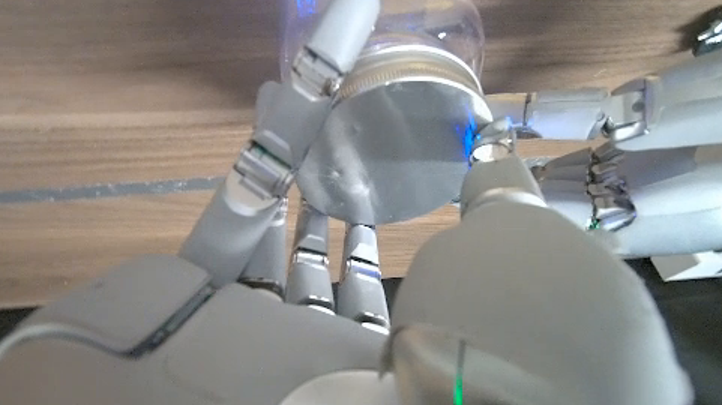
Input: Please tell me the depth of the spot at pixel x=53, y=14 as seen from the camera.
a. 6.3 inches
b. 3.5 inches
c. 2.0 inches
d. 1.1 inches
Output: a
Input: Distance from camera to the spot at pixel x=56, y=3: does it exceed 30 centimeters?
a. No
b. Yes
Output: a
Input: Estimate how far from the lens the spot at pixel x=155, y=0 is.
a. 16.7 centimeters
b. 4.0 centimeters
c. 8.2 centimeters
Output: a
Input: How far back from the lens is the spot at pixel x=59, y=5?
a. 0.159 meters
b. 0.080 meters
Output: a
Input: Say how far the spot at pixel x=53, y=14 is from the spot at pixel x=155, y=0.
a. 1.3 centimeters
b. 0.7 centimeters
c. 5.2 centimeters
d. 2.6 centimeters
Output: c
